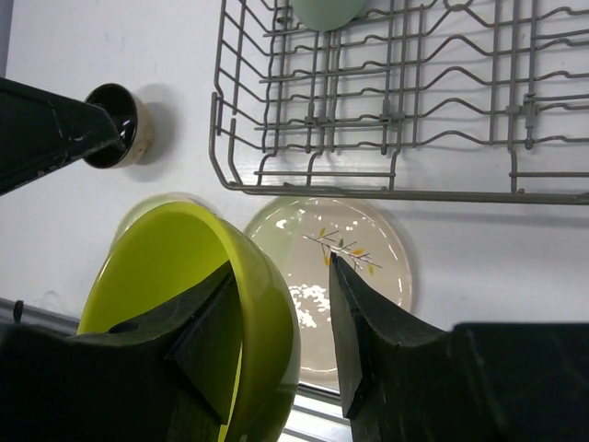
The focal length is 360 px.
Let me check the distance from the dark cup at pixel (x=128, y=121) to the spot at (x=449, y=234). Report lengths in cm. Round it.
45 centimetres.

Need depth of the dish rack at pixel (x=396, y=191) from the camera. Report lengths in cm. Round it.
30 centimetres.

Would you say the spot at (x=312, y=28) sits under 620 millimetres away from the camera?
Yes.

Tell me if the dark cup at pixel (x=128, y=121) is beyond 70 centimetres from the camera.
No.

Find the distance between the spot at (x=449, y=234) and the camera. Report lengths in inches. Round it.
14 inches.

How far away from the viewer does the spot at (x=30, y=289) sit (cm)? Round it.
60 centimetres.

